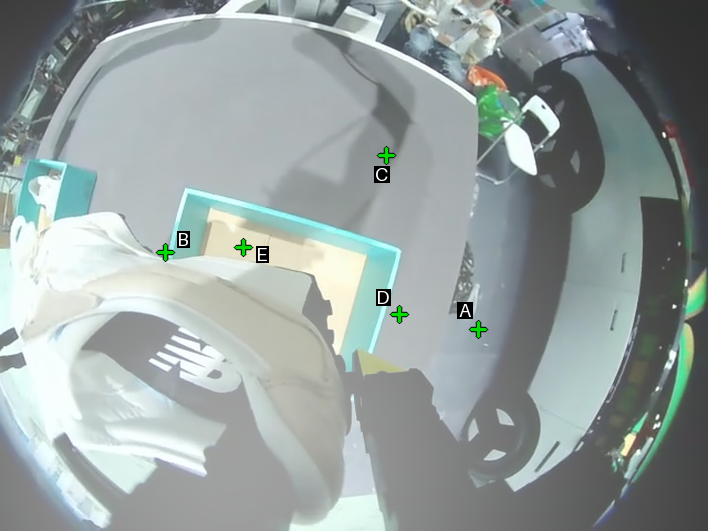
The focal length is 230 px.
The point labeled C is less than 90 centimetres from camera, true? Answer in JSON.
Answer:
{"result": true}
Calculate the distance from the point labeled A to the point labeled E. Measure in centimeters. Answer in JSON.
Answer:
{"result_cm": 189.1}
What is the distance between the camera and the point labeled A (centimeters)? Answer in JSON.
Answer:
{"result_cm": 167.1}
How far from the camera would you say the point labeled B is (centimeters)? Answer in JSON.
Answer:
{"result_cm": 40.2}
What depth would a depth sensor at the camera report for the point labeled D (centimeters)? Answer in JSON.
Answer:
{"result_cm": 56.2}
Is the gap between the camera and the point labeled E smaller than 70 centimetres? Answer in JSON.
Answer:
{"result": true}
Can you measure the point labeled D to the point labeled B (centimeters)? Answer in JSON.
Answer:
{"result_cm": 57.2}
